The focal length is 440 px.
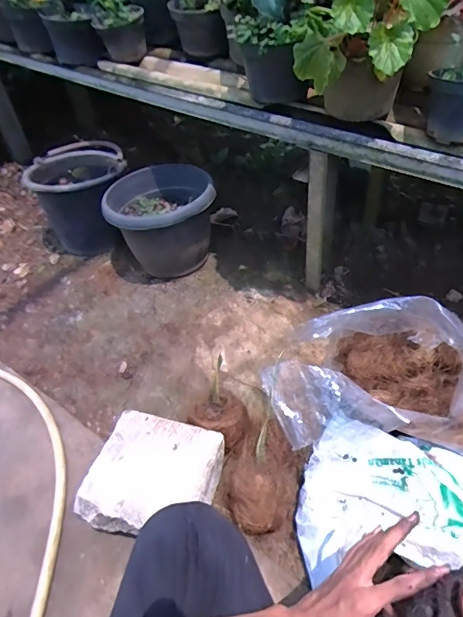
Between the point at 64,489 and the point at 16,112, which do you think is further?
the point at 16,112

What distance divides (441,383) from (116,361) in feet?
2.266

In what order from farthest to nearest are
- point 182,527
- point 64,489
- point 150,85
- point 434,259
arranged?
point 434,259 > point 150,85 > point 64,489 > point 182,527

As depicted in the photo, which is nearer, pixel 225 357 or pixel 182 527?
pixel 182 527

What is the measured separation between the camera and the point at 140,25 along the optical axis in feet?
4.003

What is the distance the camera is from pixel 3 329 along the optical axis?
112.0cm

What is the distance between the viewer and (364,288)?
3.912 feet

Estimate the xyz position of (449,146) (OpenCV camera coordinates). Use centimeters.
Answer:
(38.5, -28.7, 77.5)

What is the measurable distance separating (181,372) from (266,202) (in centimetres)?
76.6

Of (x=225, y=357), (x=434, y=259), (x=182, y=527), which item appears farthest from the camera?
(x=434, y=259)

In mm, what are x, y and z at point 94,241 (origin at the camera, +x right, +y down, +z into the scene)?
(-421, -206, 1345)

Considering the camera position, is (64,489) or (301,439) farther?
(64,489)

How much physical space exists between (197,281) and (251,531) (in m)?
0.686

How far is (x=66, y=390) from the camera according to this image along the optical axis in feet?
3.214

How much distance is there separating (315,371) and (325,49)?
20.73 inches

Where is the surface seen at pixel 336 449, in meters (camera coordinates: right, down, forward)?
(0.188, 0.254, 0.787)

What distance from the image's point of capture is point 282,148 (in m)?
1.739

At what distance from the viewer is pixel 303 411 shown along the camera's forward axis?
0.724 metres

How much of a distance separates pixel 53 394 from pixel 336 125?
843mm

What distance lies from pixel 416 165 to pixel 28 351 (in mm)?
959

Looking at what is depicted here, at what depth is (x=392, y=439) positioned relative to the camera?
762mm

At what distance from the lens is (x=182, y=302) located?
1164mm

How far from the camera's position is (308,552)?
0.687 metres
